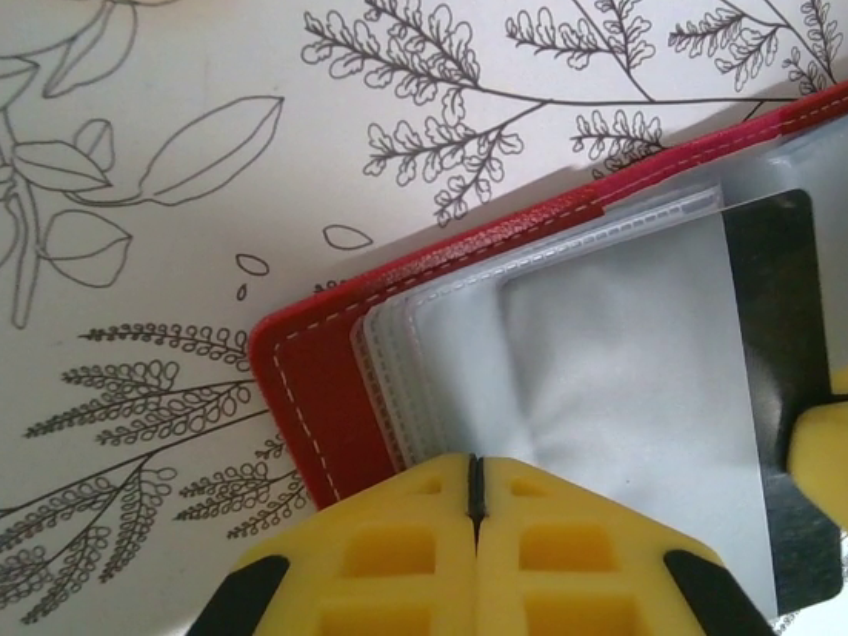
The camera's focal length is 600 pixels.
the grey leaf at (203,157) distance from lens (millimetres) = 75
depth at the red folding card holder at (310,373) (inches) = 3.3
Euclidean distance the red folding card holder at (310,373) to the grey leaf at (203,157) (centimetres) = 3.2
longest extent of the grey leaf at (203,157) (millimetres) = 21
